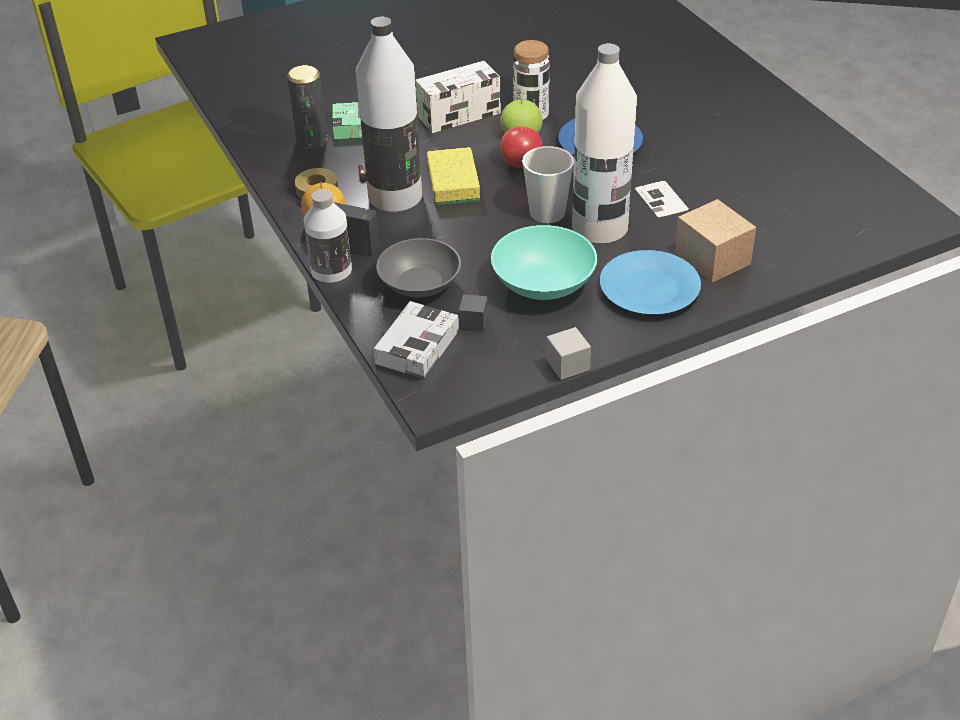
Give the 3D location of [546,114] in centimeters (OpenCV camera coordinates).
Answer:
(11.6, -42.7, 227.9)

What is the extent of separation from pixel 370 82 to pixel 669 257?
518mm

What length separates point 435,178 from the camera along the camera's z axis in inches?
83.12

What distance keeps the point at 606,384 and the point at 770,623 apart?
1091 millimetres

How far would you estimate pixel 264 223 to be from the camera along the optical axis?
12.027 ft

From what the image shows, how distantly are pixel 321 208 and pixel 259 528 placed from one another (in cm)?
114.9

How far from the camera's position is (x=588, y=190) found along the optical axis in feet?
6.460

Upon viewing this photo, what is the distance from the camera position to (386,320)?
1.906 meters

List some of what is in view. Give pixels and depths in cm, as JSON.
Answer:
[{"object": "card", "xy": [661, 199], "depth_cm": 210.7}, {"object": "block", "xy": [568, 353], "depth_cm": 177.9}]

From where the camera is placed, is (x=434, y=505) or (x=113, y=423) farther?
(x=113, y=423)

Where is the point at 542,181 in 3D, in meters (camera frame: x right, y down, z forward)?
(0.095, -0.273, 2.004)

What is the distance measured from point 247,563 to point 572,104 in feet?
3.923

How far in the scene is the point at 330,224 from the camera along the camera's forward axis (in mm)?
1908

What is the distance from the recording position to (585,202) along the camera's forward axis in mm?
1987

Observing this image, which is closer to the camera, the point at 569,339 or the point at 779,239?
the point at 569,339

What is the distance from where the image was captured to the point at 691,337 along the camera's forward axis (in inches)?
73.79

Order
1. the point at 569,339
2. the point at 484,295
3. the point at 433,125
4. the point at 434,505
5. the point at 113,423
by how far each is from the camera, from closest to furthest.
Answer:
1. the point at 569,339
2. the point at 484,295
3. the point at 433,125
4. the point at 434,505
5. the point at 113,423

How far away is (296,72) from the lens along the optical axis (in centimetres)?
216.4
